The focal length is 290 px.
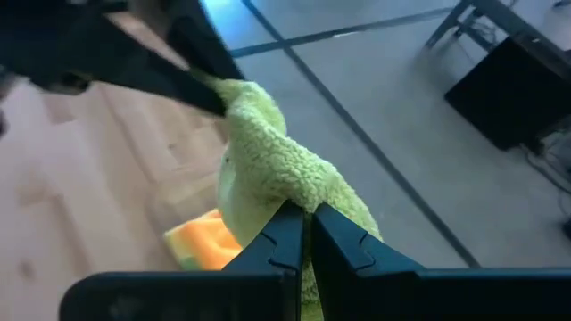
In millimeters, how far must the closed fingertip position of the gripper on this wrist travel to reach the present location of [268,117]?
41

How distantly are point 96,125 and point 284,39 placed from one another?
1846mm

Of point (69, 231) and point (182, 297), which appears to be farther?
point (69, 231)

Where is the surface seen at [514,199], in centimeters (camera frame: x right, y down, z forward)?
(150.3, 25.9, 186.5)

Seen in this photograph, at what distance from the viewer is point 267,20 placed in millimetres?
2088

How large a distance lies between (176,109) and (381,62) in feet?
7.058

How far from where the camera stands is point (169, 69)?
10.9 cm

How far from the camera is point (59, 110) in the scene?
0.380 metres

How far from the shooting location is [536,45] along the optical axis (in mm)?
1768

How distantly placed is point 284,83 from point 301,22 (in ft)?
2.301

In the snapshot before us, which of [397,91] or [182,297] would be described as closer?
[182,297]

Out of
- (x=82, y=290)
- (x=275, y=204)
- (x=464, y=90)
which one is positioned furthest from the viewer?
(x=464, y=90)

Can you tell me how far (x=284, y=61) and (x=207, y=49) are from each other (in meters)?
1.900

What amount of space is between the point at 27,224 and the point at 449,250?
67.43 inches

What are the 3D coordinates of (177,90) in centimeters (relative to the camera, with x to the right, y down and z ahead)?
(-4.1, -2.7, 11.2)

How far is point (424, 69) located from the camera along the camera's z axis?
93.69 inches

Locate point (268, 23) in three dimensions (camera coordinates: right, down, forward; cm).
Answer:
(-10.6, -98.0, 207.8)

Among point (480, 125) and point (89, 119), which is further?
point (480, 125)

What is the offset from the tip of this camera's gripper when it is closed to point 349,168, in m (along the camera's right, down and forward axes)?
(0.353, 0.028, 1.499)

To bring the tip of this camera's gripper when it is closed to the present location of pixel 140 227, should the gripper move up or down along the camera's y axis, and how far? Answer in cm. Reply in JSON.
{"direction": "down", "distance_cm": 6.1}

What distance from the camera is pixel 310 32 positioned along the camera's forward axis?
7.113 feet

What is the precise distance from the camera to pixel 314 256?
0.094m

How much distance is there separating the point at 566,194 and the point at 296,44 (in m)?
2.203

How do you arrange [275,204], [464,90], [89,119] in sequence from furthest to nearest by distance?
[464,90], [89,119], [275,204]

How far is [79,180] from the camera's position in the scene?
1.125 ft

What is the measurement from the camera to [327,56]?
6.860ft

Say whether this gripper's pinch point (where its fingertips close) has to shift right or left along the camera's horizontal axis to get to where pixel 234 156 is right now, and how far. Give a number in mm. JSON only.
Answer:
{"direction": "left", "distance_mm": 29}
